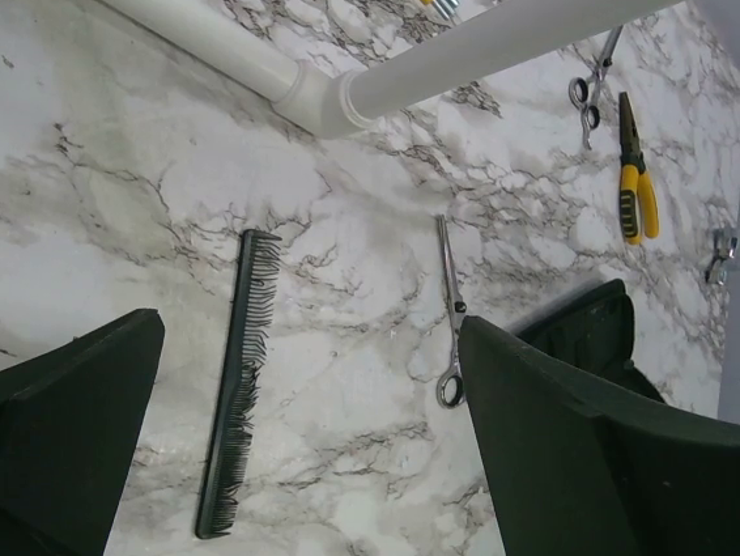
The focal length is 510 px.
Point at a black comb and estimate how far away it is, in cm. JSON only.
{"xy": [258, 274], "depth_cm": 29.8}
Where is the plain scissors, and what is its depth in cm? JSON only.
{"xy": [446, 381], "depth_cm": 38.5}
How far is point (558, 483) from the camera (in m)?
0.08
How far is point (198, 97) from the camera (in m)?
0.28
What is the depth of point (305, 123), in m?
0.30
